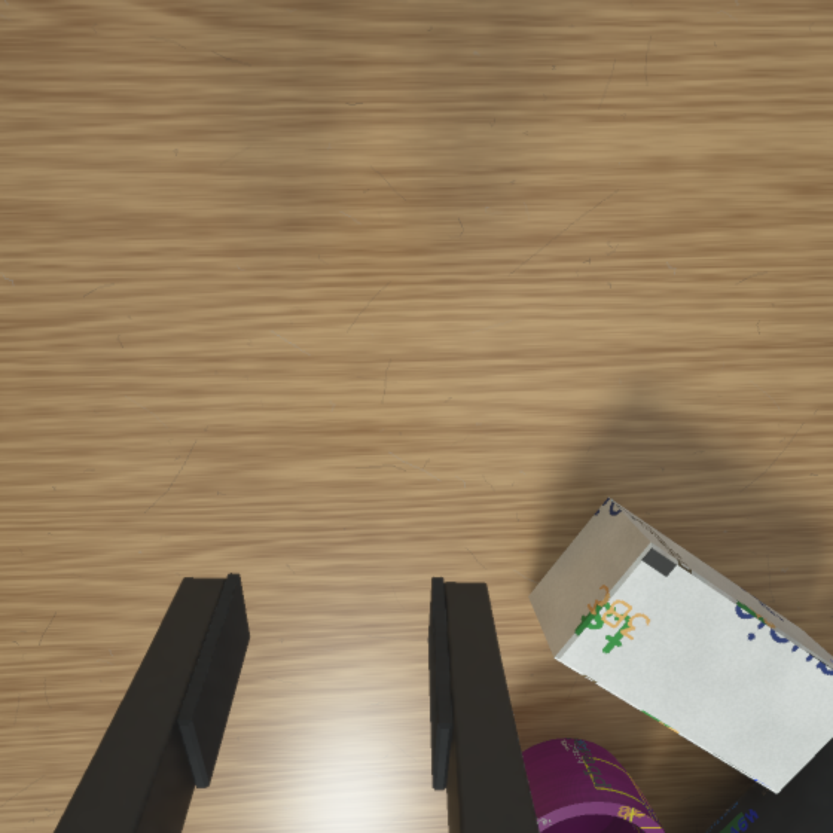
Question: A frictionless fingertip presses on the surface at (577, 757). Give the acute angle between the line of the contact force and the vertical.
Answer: 81 degrees

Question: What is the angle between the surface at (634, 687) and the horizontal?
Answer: 0 degrees

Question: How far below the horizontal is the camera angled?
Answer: 75 degrees

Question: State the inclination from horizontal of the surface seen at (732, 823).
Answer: 64 degrees

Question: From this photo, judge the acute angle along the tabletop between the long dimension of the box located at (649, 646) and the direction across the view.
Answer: 35 degrees

